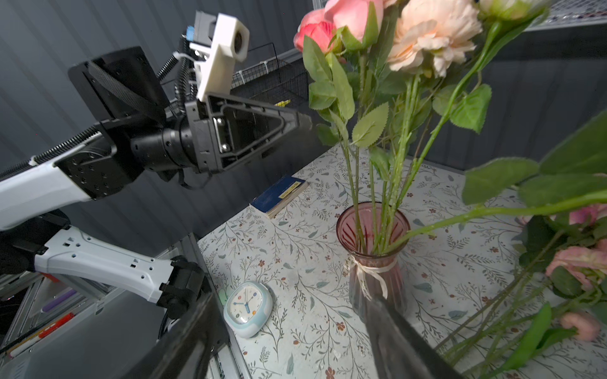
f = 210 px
Does the peach bloom at x=437, y=27 fail to be farther from the camera than the vase at x=384, y=263?
Answer: yes
Moving rightward in the image from the vase at x=384, y=263, is the gripper heading away from or toward the blue book at x=272, y=200?
Answer: away from
If the peach bloom at x=437, y=27 and the blue book at x=272, y=200 swapped places, would the peach bloom at x=437, y=27 look bigger to the camera afterward?
Answer: no
To separate the blue book at x=272, y=200 from the vase at x=384, y=263 by inserting the gripper between them, on which side of the vase at x=384, y=263 does it enter in the image, left or right?
Answer: left
